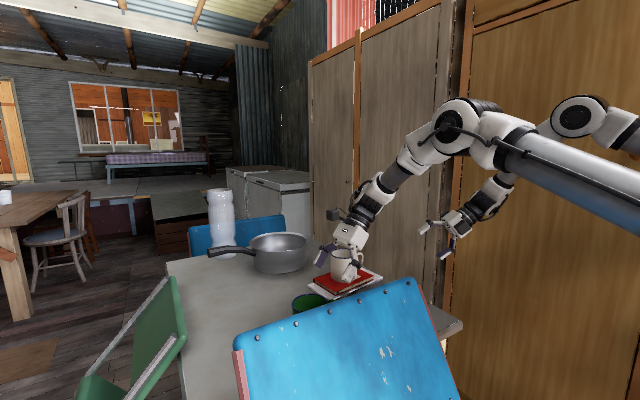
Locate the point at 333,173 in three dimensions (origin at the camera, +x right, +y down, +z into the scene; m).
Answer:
(0.099, -0.194, 2.069)

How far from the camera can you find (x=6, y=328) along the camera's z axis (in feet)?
6.43

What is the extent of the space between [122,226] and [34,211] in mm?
1680

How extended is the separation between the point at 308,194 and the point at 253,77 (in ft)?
8.45

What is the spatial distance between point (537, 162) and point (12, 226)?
280.5cm

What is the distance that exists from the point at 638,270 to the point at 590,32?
2.262 ft

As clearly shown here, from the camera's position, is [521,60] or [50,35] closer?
[521,60]

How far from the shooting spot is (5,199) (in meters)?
2.49

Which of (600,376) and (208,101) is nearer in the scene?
(600,376)

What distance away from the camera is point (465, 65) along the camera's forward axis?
45.06 inches

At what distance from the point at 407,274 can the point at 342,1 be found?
2.06 meters

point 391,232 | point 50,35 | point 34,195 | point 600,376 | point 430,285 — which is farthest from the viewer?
point 50,35

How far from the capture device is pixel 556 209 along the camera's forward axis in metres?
0.93

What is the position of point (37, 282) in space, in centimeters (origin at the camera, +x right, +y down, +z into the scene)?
(-262.4, 76.6, 262.7)

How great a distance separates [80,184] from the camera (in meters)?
4.89

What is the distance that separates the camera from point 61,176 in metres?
5.37

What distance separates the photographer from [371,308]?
1.883ft

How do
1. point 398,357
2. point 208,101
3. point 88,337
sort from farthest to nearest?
point 208,101 > point 88,337 > point 398,357

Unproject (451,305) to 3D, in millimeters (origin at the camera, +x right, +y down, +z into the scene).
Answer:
(613, 492, 1319)

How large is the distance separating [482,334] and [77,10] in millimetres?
4791

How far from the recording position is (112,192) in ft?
13.05

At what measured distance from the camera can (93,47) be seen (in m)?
4.77

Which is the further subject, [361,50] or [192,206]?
[192,206]
